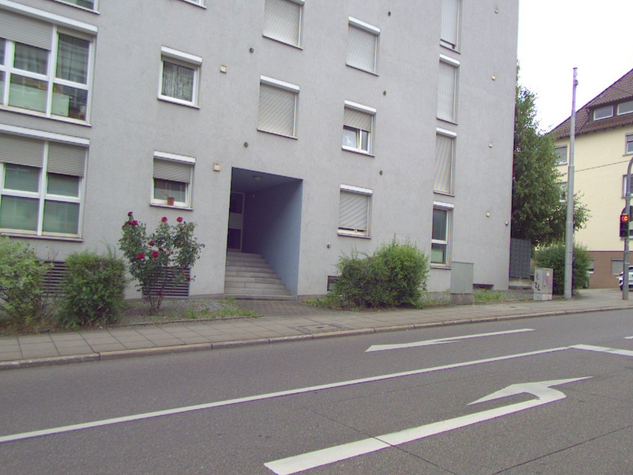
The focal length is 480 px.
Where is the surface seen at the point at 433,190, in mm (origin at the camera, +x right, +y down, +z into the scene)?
(4375, -1718, 18571)

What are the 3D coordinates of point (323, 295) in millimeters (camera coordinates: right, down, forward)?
(179, 1592, 13682)

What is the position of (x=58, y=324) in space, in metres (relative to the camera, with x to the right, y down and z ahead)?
(-4.91, 1.59, 8.65)

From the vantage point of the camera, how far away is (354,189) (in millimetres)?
16419

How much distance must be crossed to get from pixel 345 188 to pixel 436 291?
198 inches

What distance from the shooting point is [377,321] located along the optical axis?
10.7 meters

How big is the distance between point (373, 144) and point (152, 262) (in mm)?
9293

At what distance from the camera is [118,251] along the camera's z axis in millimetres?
11473

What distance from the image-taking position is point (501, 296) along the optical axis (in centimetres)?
1645

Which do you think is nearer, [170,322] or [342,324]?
[170,322]

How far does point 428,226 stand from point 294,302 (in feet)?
24.1

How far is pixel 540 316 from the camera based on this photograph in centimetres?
1291

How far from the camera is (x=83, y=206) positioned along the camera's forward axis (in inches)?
442

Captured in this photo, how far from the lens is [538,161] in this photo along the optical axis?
2300 centimetres

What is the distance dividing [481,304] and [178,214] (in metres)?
9.13

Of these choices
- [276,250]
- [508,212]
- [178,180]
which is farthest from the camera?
[508,212]

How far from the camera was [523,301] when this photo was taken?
1553cm

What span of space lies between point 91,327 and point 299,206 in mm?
7827

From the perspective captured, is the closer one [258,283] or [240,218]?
[258,283]

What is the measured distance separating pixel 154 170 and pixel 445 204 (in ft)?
38.0

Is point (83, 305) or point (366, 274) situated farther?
point (366, 274)

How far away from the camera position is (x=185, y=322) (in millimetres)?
9525

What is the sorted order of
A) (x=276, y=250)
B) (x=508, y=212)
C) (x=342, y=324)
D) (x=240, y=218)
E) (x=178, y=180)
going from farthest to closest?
1. (x=508, y=212)
2. (x=240, y=218)
3. (x=276, y=250)
4. (x=178, y=180)
5. (x=342, y=324)
